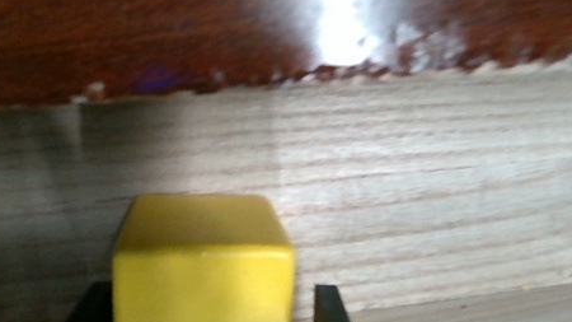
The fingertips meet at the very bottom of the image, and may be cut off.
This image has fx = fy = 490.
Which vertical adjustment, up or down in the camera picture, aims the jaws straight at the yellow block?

Up

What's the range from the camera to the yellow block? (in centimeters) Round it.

13 cm

